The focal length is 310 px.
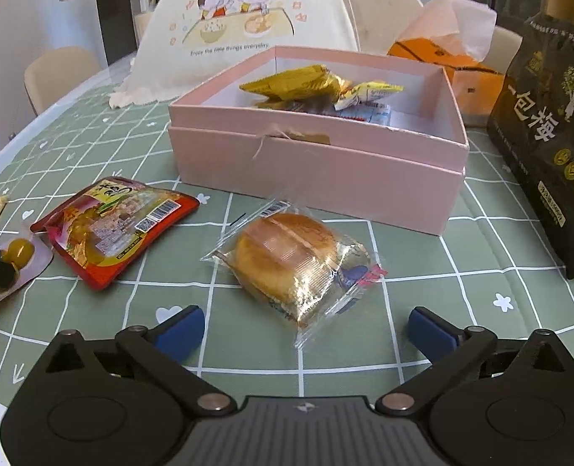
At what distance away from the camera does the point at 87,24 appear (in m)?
2.042

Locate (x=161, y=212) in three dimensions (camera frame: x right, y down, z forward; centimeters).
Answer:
(-8.5, -1.4, 19.9)

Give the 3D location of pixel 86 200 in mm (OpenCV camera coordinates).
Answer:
(-155, -25, 204)

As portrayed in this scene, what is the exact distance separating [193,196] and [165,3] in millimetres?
387

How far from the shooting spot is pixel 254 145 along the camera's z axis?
0.190 metres

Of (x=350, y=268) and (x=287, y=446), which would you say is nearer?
(x=287, y=446)

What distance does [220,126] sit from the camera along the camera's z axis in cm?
19.1

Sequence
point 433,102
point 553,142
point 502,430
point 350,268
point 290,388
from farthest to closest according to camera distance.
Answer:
point 433,102 → point 553,142 → point 350,268 → point 290,388 → point 502,430

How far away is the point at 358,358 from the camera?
0.442 feet

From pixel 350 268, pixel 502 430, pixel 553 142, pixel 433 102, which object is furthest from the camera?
pixel 433 102

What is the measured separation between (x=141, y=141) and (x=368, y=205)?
250 millimetres

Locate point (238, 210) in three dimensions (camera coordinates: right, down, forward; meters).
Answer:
(-0.034, -0.016, 0.213)

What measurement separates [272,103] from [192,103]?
3.64 inches

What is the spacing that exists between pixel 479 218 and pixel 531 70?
18.3 centimetres

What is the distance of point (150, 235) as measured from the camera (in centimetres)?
18.2

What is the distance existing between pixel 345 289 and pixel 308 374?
4.4 cm

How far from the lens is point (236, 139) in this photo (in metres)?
0.192

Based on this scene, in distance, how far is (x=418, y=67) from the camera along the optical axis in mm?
277

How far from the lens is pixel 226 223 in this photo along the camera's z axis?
20.5 centimetres

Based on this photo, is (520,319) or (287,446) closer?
(287,446)

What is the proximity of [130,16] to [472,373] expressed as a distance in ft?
14.240

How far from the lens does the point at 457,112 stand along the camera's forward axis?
176mm

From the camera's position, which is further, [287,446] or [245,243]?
[245,243]
